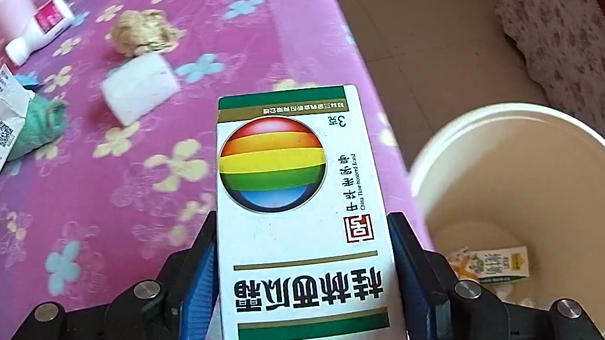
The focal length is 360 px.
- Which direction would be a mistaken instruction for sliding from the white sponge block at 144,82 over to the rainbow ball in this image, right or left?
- left
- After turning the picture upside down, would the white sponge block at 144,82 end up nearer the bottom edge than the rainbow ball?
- yes
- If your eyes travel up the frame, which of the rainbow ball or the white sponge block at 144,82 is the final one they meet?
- the white sponge block
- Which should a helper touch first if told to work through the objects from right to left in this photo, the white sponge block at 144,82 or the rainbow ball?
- the rainbow ball
